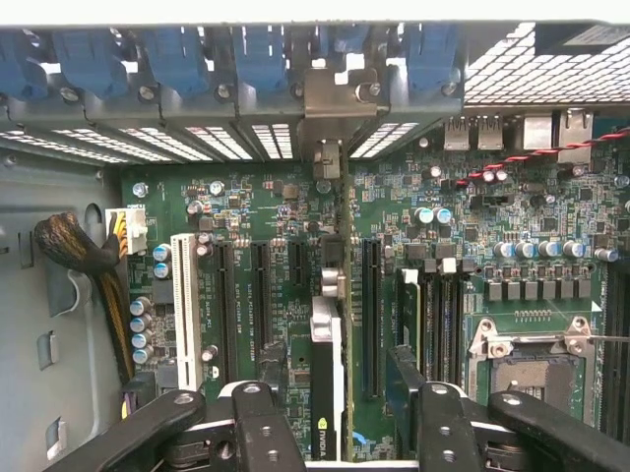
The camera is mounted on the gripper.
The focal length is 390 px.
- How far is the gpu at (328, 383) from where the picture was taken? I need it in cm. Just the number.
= 14.9
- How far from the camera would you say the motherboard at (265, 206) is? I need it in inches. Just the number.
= 8.5
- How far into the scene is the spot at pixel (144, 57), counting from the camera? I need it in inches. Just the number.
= 3.9
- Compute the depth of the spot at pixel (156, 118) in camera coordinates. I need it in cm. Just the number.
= 10.5
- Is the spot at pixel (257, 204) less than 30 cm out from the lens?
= Yep
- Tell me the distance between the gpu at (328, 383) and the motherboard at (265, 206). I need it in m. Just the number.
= 0.104
